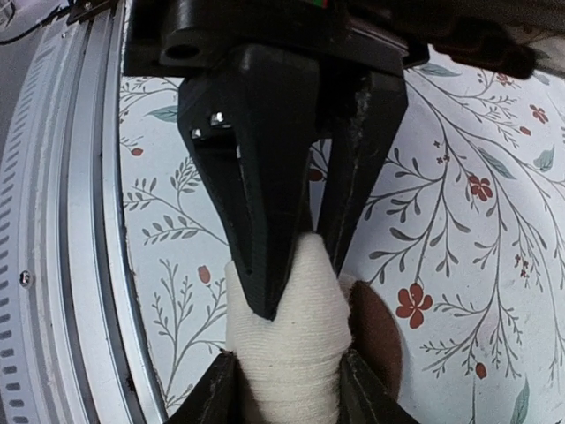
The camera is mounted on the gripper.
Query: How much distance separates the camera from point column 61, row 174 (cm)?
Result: In this image, the depth of point column 61, row 174 is roughly 16.4 cm.
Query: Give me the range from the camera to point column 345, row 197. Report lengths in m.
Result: The depth of point column 345, row 197 is 0.088 m.
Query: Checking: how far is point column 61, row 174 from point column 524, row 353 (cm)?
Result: The 3D distance between point column 61, row 174 and point column 524, row 353 comes to 29.0 cm.
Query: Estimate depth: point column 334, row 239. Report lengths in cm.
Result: Point column 334, row 239 has a depth from the camera of 9.3 cm.
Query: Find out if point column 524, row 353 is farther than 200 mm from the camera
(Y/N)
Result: N
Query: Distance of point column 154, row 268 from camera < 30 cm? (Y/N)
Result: Y
